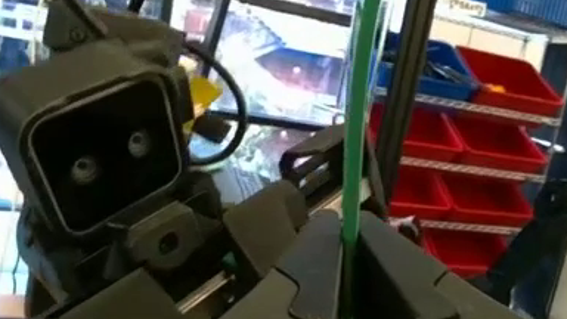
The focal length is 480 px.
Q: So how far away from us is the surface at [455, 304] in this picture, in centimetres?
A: 6.2 centimetres
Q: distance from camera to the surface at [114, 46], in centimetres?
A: 16.2 centimetres
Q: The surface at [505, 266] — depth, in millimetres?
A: 792 millimetres
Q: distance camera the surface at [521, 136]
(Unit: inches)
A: 108.3 inches
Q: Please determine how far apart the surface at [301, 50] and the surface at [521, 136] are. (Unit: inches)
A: 63.9 inches
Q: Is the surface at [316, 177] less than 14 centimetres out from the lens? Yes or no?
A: no
